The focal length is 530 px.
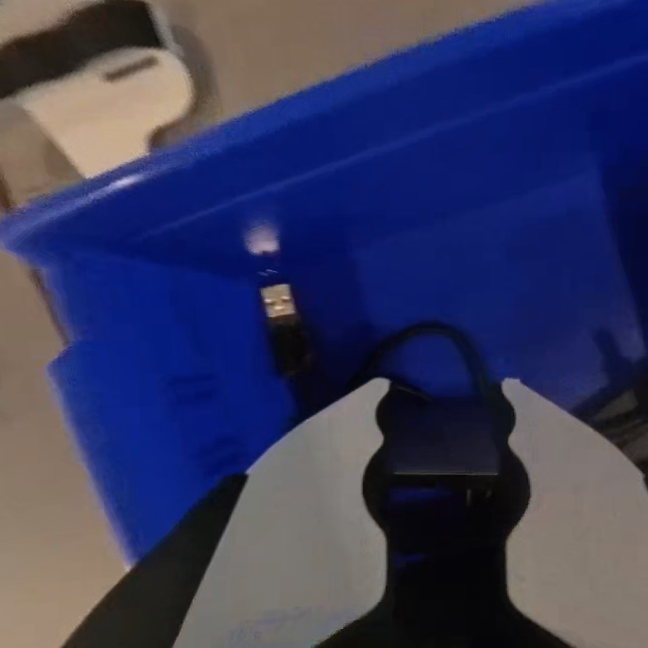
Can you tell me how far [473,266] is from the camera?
0.696 feet

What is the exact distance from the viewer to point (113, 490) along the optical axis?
150 mm

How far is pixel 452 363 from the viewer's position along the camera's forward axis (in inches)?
8.49

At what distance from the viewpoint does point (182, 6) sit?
252 mm

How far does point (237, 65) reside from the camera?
24.5cm

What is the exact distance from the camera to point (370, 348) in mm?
227

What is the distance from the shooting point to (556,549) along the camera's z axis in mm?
69

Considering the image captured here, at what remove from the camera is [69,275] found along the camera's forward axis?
16.2cm

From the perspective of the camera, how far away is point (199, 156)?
0.138 metres
